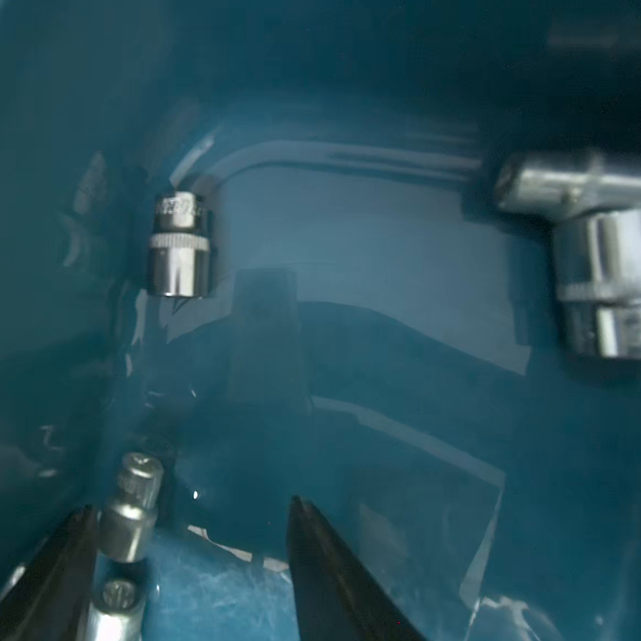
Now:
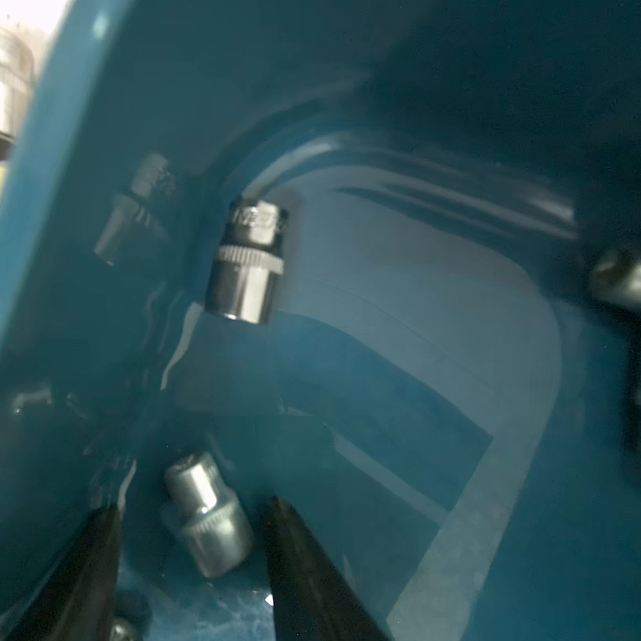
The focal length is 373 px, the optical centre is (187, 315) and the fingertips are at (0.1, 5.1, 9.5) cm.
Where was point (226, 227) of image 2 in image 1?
[154, 218]
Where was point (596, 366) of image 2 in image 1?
[518, 272]
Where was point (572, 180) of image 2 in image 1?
[456, 110]
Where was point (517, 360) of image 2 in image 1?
[445, 282]
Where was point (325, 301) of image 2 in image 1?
[260, 264]
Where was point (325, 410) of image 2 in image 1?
[284, 362]
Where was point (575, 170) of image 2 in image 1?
[454, 100]
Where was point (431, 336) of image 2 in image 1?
[362, 276]
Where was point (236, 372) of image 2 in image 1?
[193, 344]
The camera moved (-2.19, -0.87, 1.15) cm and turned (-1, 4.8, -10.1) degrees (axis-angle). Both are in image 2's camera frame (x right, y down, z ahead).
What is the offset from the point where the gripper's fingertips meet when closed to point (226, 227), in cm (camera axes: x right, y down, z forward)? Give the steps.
Same point in image 1: (154, 218)
Lens distortion: small
With the camera's turn undone = (154, 218) rotated by (1, -4.8, 10.1) degrees = (141, 203)
Shift in x = 141 - 226 = -85 px
Pixels from centre = 141 - 187 = -46 px
Depth = (focal length * move right - pixels from centre * move ahead) / shift = (373 * (-2.19) - (-46) * 1.15) / (-85) = (-816.87 - (-52.9)) / (-85) = -763.97 / (-85) = 9.0 cm
Right of the camera = (x - centre x) * depth / focal length = (226 - 187) * 9.0 / 373 = 0.9 cm
Down from the camera = (y - centre y) * depth / focal length = (227 - 315) * 9.0 / 373 = -2.1 cm
From the fingertips = (right, down, depth) - fingertips = (0.9, -2.1, 9.0) - (0.1, 5.1, 9.5) = (0.8, -7.2, -0.5) cm
Between the fingers? no
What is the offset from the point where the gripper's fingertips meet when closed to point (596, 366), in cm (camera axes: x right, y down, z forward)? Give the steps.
Same point in image 1: (518, 272)
Lens distortion: small
With the camera's turn undone = (518, 272) rotated by (1, -4.8, 10.1) degrees = (469, 321)
Shift in x = 469 - 596 = -127 px
Pixels from centre = 469 - 187 = 282 px
Depth = (focal length * move right - pixels from centre * move ahead) / shift = (373 * (-2.19) - 282 * 1.15) / (-127) = (-816.87 - 324.3) / (-127) = -1141.17 / (-127) = 9.0 cm
Right of the camera = (x - centre x) * depth / focal length = (596 - 187) * 9.0 / 373 = 9.9 cm
Down from the camera = (y - centre y) * depth / focal length = (366 - 315) * 9.0 / 373 = 1.2 cm
From the fingertips = (right, down, depth) - fingertips = (9.9, 1.2, 9.0) - (0.1, 5.1, 9.5) = (9.8, -3.9, -0.5) cm
Between the fingers? no
